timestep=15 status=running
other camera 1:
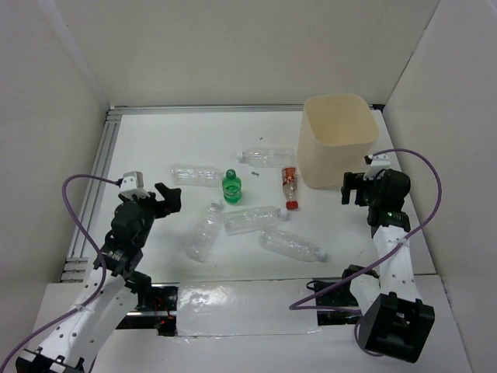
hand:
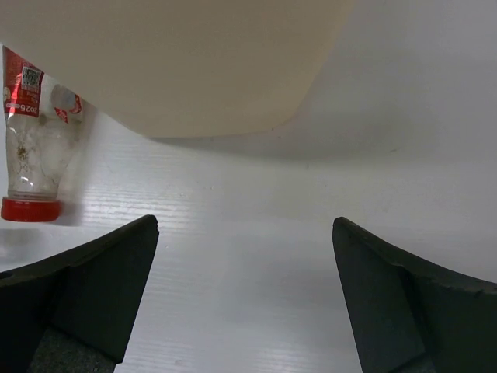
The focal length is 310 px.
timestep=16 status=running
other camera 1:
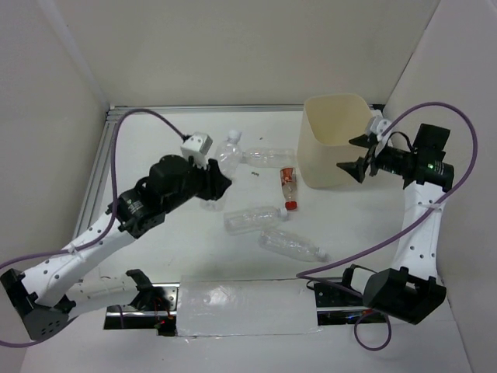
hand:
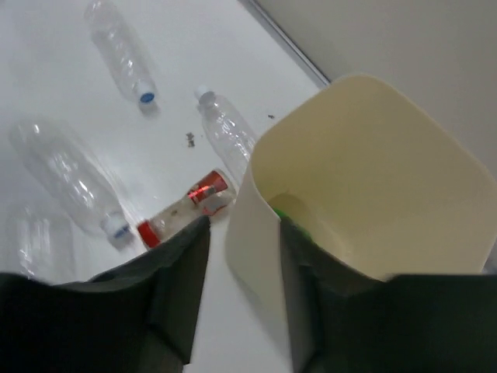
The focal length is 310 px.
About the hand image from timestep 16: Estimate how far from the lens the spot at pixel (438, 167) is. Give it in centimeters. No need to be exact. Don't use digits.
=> thirty-three centimetres
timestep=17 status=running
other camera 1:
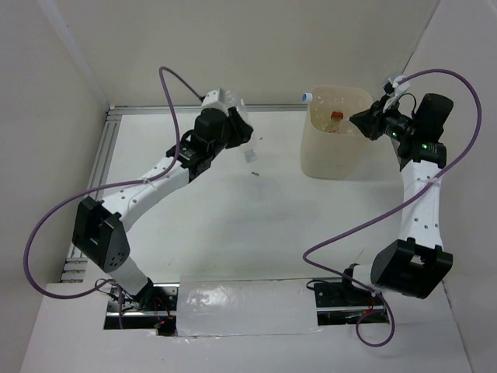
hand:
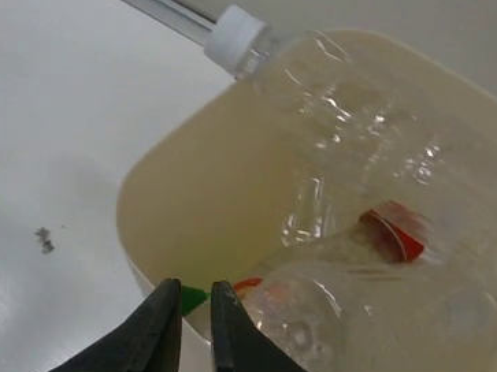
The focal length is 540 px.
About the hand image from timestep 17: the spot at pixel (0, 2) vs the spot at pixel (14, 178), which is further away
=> the spot at pixel (0, 2)
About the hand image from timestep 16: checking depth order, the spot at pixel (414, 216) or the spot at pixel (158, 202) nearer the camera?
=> the spot at pixel (414, 216)
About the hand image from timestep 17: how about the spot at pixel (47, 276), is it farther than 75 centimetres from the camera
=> nope
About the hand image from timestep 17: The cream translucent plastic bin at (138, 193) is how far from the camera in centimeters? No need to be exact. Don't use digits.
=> twenty-seven centimetres
